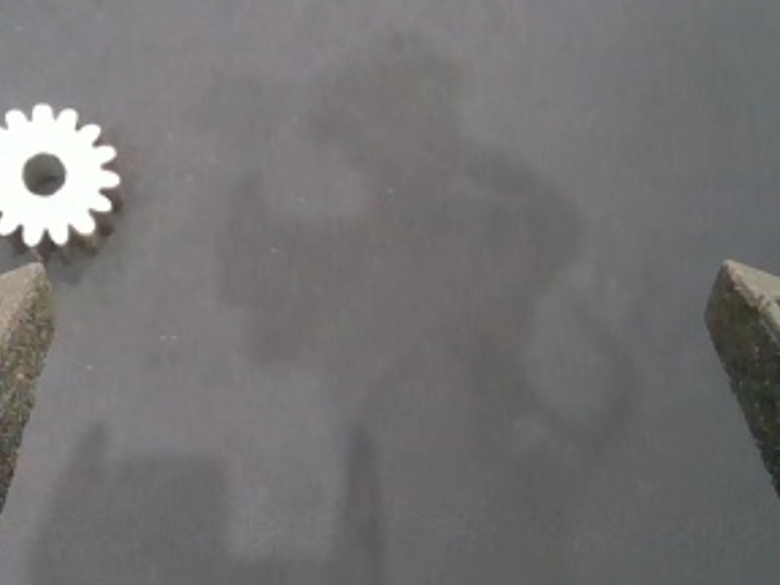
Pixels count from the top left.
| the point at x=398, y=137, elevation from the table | 0.000m |
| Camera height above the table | 0.336m |
